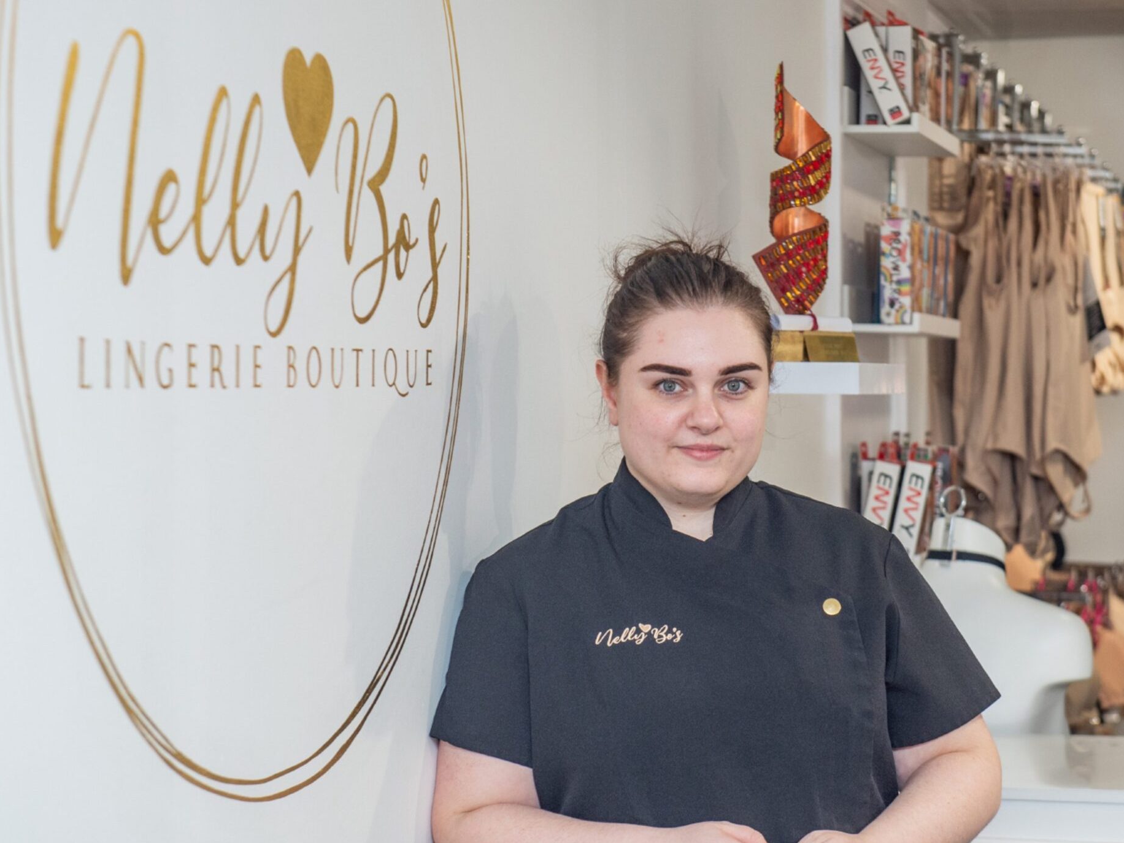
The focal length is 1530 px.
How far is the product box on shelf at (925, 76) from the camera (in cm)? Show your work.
Edges: (926, 35), (926, 117)
Physical span: about 20.1 cm
Span in the image = 117 - 35 = 82 px
Depth = focal length * physical span / span in the image = 1530 * 20.1 / 82 = 375.0 cm
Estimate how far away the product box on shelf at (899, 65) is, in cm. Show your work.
Edges: (889, 24), (914, 109)
Physical span: about 20.3 cm
Span in the image = sqrt((914 - 889)^2 + (109 - 24)^2) = 89 px
Depth = focal length * physical span / span in the image = 1530 * 20.3 / 89 = 349.0 cm
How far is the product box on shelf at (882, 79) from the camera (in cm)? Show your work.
Edges: (857, 24), (901, 123)
Physical span: about 24.3 cm
Span in the image = sqrt((901 - 857)^2 + (123 - 24)^2) = 108 px
Depth = focal length * physical span / span in the image = 1530 * 24.3 / 108 = 344.2 cm
